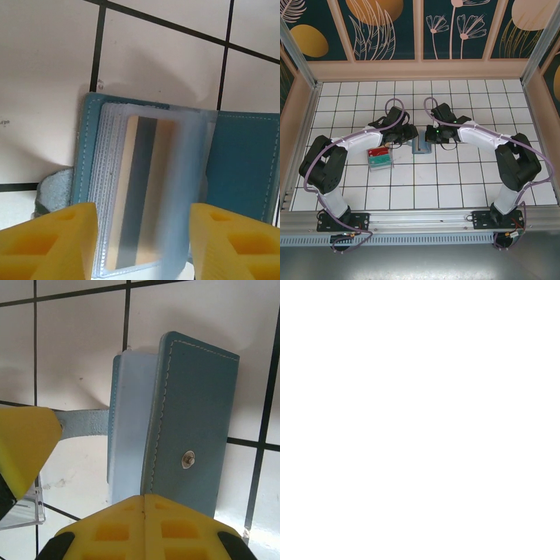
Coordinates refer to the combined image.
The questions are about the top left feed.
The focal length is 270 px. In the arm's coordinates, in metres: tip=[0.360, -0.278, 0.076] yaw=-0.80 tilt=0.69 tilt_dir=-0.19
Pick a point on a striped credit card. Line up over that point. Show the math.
Striped credit card: pixel (139, 190)
Where the gripper would land: (91, 181)
Offset right in the image ≈ 0.018 m
Offset up in the image ≈ -0.003 m
Image right, in the arm's axes = (cos(yaw), sin(yaw)) = (cos(-0.80), sin(-0.80)) = (0.697, -0.717)
Image up, in the arm's axes = (-sin(yaw), cos(yaw)) = (0.717, 0.697)
Move = offset right × image right + offset up × image up = 0.018 × (0.697, -0.717) + (-0.003) × (0.717, 0.697) = (0.010, -0.015) m
Target = tip + move = (0.360, -0.278) + (0.010, -0.015) = (0.370, -0.293) m
Length of the move = √(0.010² + (-0.015)²) = 0.018 m
Lined up to begin with (within 0.02 m)? 0.018 < 0.02, so yes
